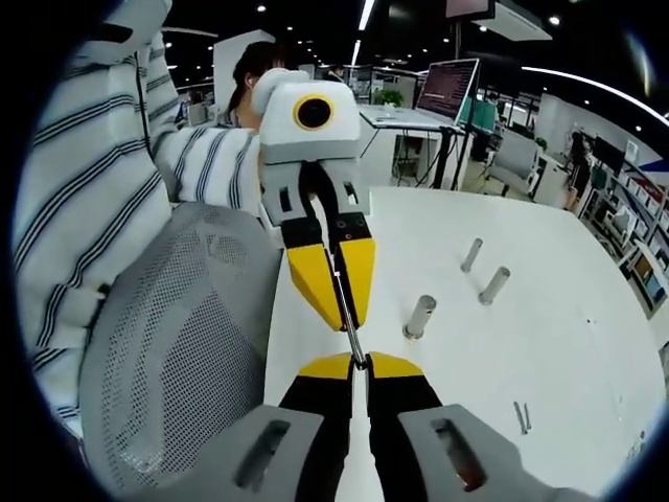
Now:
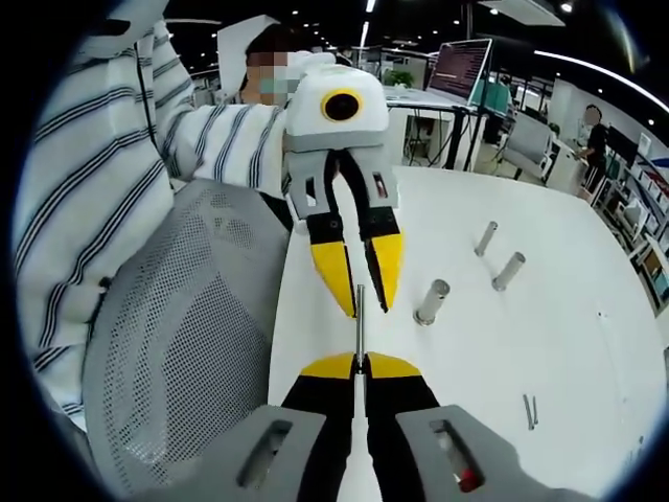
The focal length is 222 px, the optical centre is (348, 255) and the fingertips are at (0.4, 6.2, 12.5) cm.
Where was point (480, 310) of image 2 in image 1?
[467, 323]
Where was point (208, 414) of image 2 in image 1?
[205, 424]
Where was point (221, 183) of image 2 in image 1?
[204, 204]
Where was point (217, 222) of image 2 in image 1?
[209, 239]
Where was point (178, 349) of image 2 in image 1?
[175, 360]
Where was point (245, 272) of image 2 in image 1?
[238, 289]
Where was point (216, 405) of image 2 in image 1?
[213, 415]
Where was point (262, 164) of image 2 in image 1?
[241, 186]
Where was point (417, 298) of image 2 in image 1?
[405, 314]
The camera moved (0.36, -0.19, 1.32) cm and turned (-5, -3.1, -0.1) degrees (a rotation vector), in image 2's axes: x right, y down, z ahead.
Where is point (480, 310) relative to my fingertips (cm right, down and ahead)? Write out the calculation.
Match in image 1: (467, 323)
Lens distortion: too large to triangulate
Depth ~ 25.1 cm
Right of the camera ~ 17.5 cm
Down from the camera ~ 7.2 cm
From the fingertips = (right, down, depth) - fingertips = (17.5, 7.2, 25.1) - (0.4, 6.2, 12.5) = (17.1, 1.0, 12.6) cm
Between the fingers? no
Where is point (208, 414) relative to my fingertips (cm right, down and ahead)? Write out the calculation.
Match in image 1: (205, 424)
Lens distortion: too large to triangulate
Depth ~ 15.1 cm
Right of the camera ~ -14.7 cm
Down from the camera ~ 16.7 cm
From the fingertips = (right, down, depth) - fingertips = (-14.7, 16.7, 15.1) - (0.4, 6.2, 12.5) = (-15.1, 10.5, 2.6) cm
Between the fingers? no
